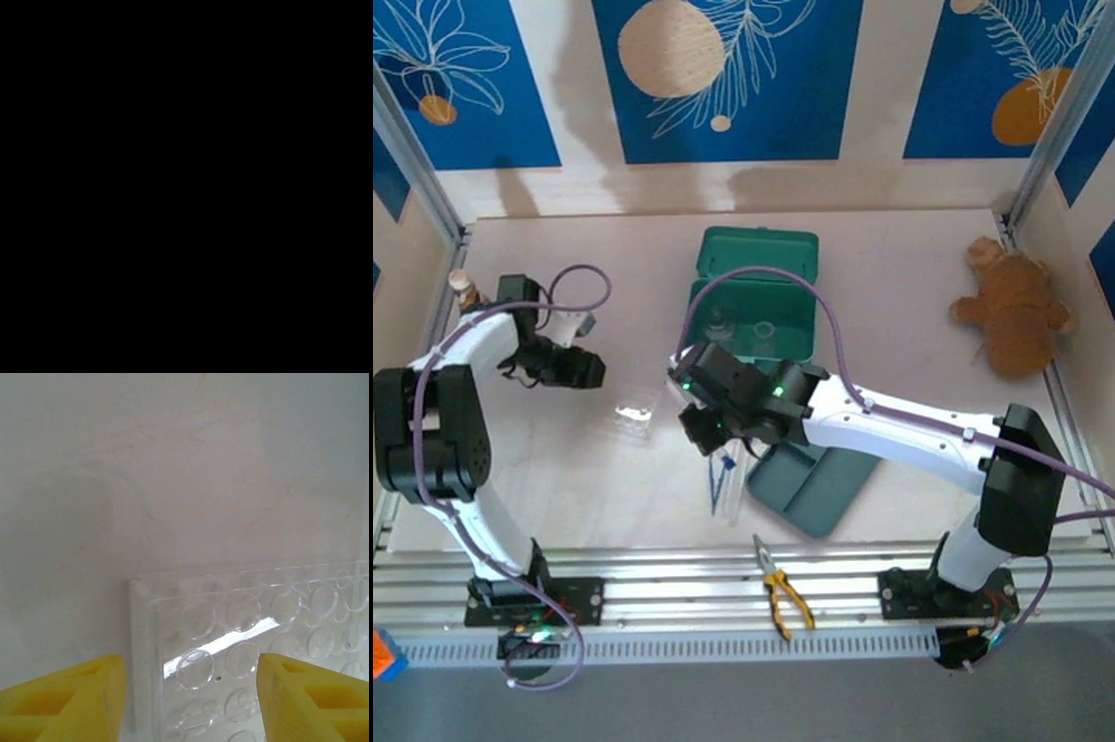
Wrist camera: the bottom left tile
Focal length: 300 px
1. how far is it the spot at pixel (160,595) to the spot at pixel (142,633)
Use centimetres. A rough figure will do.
2
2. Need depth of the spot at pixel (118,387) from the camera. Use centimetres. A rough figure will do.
11
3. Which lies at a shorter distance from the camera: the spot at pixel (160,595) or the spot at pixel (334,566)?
spot at pixel (160,595)
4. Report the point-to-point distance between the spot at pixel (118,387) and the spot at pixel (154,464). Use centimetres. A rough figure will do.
3
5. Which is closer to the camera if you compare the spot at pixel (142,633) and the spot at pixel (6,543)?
spot at pixel (6,543)
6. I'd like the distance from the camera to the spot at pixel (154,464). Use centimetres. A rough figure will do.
12
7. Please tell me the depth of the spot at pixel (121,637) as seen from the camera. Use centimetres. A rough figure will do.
13
